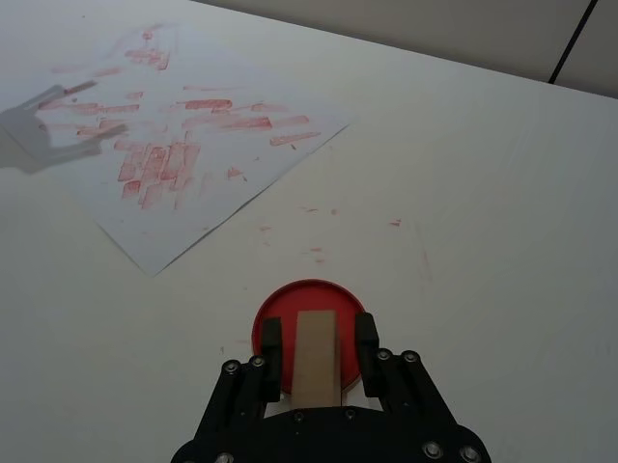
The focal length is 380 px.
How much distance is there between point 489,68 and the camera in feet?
1.231

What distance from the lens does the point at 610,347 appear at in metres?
0.209

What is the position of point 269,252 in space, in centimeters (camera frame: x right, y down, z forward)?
(-2.4, 1.3, 25.2)

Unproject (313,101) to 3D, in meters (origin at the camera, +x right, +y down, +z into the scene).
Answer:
(0.006, -0.120, 0.349)

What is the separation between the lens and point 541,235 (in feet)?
0.837

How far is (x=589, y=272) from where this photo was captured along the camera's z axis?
0.237 m

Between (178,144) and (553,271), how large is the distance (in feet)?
0.957

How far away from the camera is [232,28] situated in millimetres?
432

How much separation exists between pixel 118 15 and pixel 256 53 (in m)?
0.198

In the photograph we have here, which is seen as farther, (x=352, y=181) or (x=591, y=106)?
(x=591, y=106)

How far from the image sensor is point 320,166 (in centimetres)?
29.9

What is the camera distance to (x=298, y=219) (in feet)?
0.880

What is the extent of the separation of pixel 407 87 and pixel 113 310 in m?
0.311

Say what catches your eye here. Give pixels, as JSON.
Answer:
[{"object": "stamp", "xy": [316, 356]}]

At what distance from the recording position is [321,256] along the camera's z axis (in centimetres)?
24.9

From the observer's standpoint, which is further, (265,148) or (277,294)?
(265,148)

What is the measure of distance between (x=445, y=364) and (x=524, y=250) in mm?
100

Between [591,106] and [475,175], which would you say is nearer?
[475,175]
